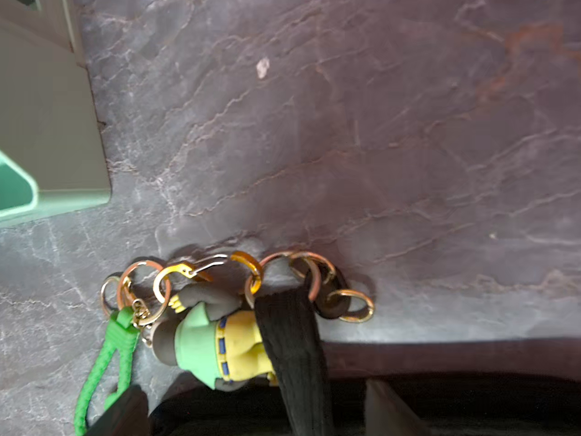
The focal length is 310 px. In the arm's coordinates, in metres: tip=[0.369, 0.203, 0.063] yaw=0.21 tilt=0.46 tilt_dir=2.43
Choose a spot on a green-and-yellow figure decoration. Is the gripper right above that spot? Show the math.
Green-and-yellow figure decoration: at (221, 343)
Spot straight below the gripper: (269, 368)
Offset right in the image ≈ -0.023 m
Offset up in the image ≈ 0.002 m
Image right, in the arm's axes = (cos(yaw), sin(yaw)) = (cos(0.21), sin(0.21)) = (0.978, 0.208)
Image up, in the arm's axes = (-sin(yaw), cos(yaw)) = (-0.208, 0.978)
Move = offset right × image right + offset up × image up = -0.023 × (0.978, 0.208) + 0.002 × (-0.208, 0.978) = (-0.023, -0.003) m
New position = tip + move = (0.369, 0.203) + (-0.023, -0.003) = (0.346, 0.200) m
Distance to move = √((-0.023)² + (-0.003)²) = 0.023 m
Lined up (within 0.02 m)? 0.023 ≥ 0.02, so no
